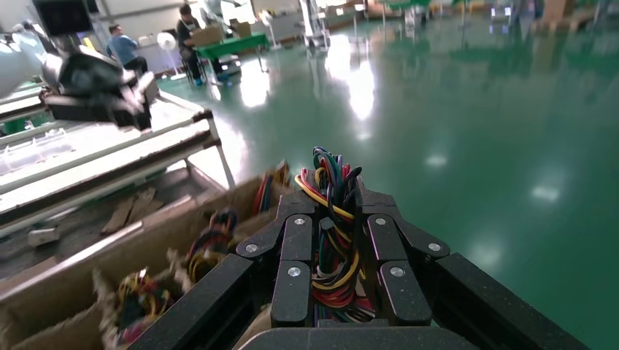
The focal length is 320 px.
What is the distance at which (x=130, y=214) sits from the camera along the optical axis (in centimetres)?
155.9

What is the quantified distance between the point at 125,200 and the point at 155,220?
1.123 ft

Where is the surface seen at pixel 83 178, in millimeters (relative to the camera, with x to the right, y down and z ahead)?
(-752, 0, 1040)

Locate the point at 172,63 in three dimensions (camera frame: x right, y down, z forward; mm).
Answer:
(-2885, -2392, 6562)

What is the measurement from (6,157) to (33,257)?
450 mm

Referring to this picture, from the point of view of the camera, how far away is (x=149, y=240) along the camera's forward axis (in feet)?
1.583

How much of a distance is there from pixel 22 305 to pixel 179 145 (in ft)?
2.760

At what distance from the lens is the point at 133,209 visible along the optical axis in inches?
62.53

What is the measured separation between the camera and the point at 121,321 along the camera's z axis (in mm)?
376

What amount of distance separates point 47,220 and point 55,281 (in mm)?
1566

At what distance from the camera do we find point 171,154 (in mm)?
1177

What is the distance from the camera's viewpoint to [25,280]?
1254 mm

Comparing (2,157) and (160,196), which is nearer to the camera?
(2,157)

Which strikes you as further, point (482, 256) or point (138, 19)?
point (138, 19)

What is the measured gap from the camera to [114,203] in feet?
5.492

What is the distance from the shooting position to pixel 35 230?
1554 mm

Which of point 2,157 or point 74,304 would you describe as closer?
point 74,304

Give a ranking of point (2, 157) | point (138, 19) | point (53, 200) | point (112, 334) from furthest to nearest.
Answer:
point (138, 19), point (2, 157), point (53, 200), point (112, 334)

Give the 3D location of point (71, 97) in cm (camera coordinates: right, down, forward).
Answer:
(-29.0, -9.8, 38.1)

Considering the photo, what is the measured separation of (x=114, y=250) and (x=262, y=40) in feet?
19.272

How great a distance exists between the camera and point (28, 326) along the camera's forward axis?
16.31 inches

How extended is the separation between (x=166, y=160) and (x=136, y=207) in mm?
599

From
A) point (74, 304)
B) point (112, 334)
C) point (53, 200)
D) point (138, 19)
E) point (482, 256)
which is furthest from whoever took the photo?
point (138, 19)
